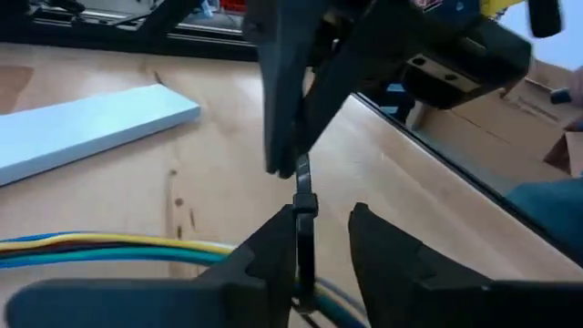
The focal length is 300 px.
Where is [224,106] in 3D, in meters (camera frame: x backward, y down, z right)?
(-0.275, -0.056, -0.065)

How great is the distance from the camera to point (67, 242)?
11.8 centimetres

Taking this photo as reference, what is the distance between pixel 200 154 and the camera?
204mm

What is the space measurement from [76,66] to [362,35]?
0.286 metres

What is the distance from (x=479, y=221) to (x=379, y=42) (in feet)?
0.512

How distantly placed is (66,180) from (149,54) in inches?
9.56

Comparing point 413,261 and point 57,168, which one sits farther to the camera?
point 57,168

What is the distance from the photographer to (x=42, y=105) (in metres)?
0.213

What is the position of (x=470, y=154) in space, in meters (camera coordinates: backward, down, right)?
(-2.459, -0.098, 1.482)

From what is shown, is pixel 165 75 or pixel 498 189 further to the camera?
pixel 165 75

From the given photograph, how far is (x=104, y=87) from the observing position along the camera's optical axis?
255 millimetres

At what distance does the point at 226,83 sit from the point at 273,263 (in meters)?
0.293

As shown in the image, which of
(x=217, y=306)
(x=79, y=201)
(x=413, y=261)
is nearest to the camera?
(x=217, y=306)

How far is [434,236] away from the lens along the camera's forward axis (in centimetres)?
18.4

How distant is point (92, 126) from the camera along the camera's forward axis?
0.597 ft

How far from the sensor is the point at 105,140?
179mm

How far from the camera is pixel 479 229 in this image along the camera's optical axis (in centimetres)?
19.9

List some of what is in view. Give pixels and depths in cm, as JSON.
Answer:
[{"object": "black ziptie", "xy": [303, 239], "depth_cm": 9.1}]
